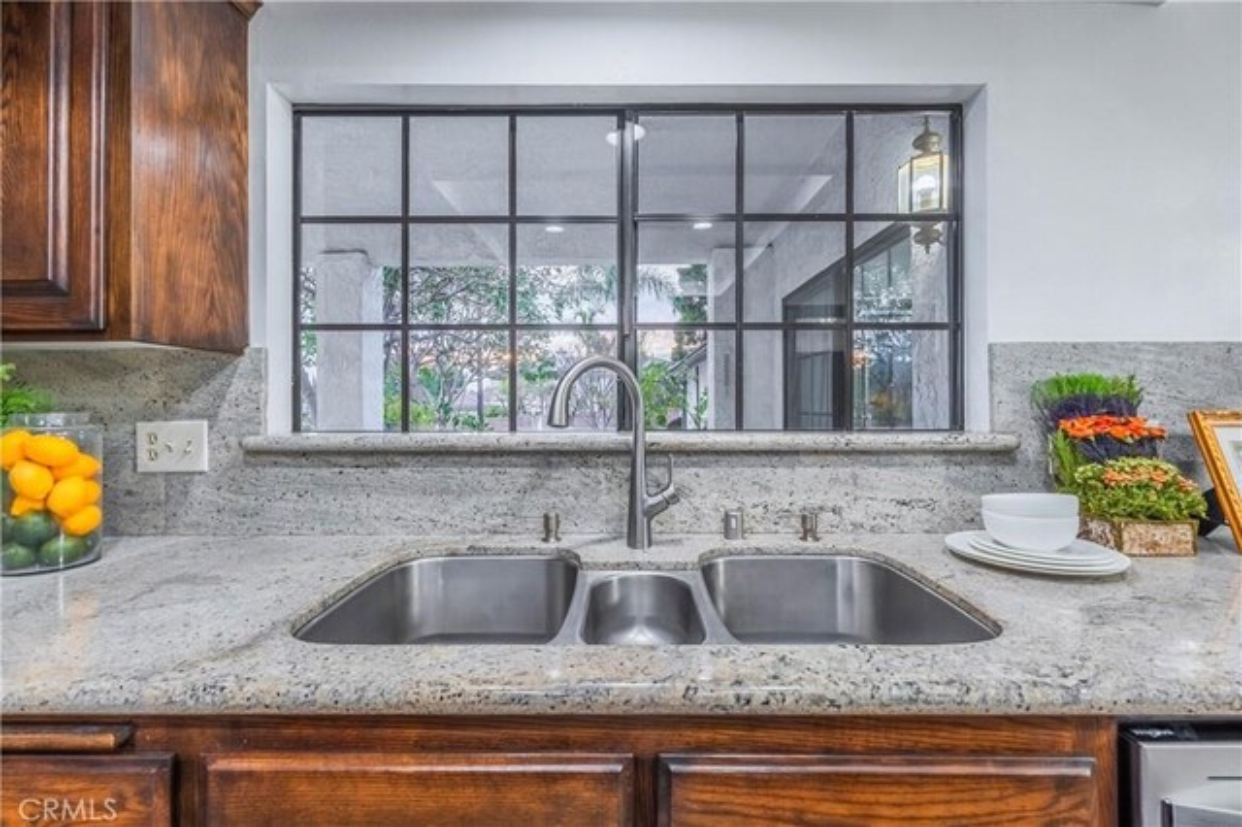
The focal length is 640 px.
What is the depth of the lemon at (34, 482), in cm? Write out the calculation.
Opposite edges: (9, 480), (54, 480)
True size ≈ 7.8 cm
Size in the image = 54 − 9 = 45 px
Depth = focal length × true size / size in the image = 640 × 7.8 / 45 = 110.9 cm
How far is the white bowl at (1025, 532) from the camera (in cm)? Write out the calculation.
Opposite edges: (984, 527), (1078, 532)
True size ≈ 16.2 cm
Size in the image = √((1078 − 984)² + (532 − 527)²) = 94 px
Depth = focal length × true size / size in the image = 640 × 16.2 / 94 = 110.3 cm
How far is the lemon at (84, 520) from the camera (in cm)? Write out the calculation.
Opposite edges: (65, 533), (102, 511)
True size ≈ 7.8 cm
Size in the image = √((102 − 65)² + (533 − 511)²) = 43 px
Depth = focal length × true size / size in the image = 640 × 7.8 / 43 = 116.1 cm
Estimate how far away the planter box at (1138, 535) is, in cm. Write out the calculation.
Opposite edges: (1079, 534), (1197, 540)
True size ≈ 21.7 cm
Size in the image = √((1197 − 1079)² + (540 − 534)²) = 118 px
Depth = focal length × true size / size in the image = 640 × 21.7 / 118 = 117.7 cm
